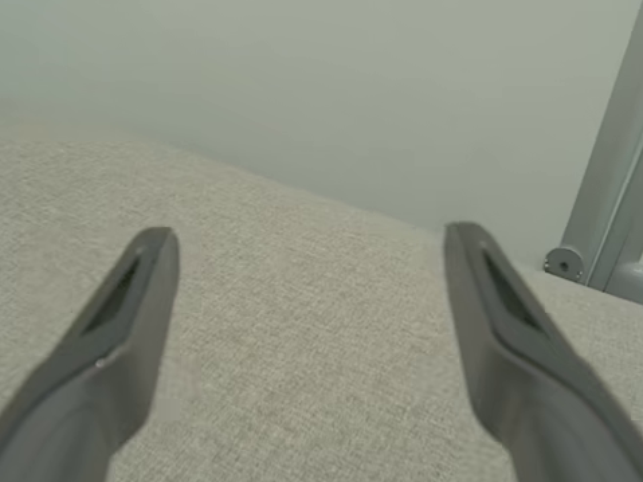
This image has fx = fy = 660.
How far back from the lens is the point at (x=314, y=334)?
It's 29.7 centimeters away.
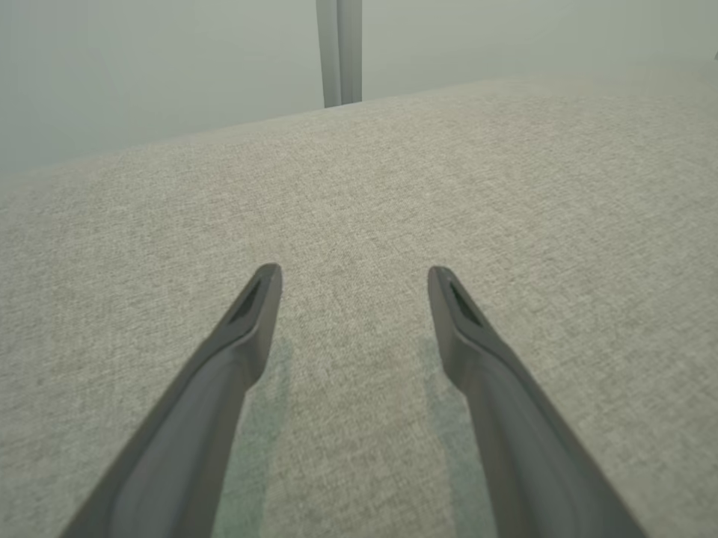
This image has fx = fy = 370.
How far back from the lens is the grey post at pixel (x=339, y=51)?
It's 56.6 centimeters away.
